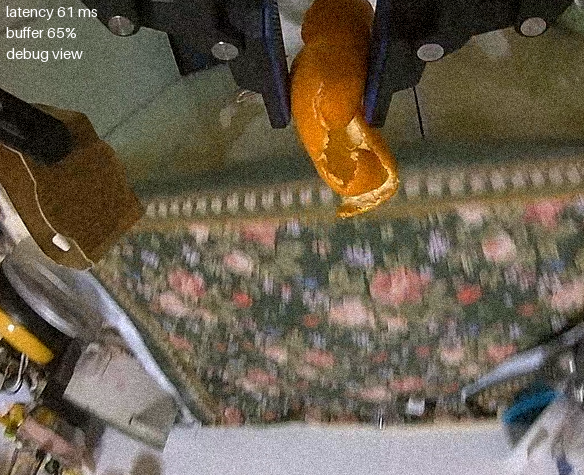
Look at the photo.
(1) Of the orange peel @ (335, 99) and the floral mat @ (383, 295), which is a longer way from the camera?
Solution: floral mat
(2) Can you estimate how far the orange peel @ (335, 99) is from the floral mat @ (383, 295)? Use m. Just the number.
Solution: 0.259
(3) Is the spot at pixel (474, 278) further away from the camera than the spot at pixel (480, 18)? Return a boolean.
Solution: True
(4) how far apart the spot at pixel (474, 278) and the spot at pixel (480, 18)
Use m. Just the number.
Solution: 0.261
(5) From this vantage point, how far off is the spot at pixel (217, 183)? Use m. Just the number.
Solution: 0.282
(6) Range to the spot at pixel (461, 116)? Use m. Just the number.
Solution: 0.246
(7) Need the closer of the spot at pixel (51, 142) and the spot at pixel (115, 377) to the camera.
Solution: spot at pixel (51, 142)
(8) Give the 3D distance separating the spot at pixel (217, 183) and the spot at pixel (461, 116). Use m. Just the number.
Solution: 0.213
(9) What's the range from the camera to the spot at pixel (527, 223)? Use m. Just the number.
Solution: 0.219
